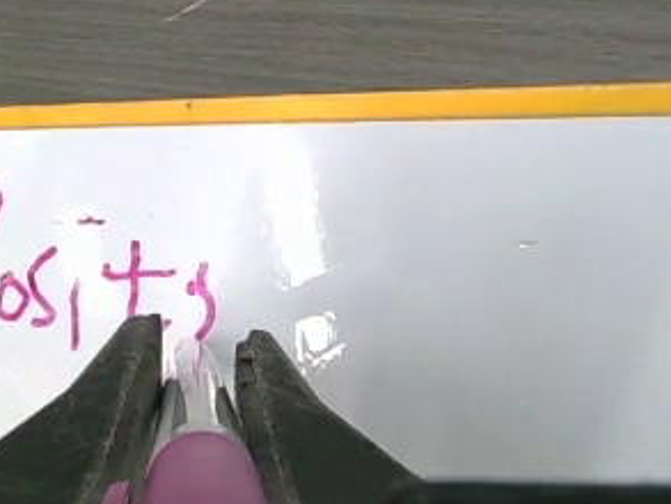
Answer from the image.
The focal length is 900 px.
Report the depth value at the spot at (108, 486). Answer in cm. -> About 8 centimeters
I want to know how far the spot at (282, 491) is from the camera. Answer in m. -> About 0.08 meters
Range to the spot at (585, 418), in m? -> About 0.18 meters
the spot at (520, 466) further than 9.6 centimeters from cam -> Yes
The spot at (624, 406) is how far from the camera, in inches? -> About 7 inches
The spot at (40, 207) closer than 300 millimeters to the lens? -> Yes
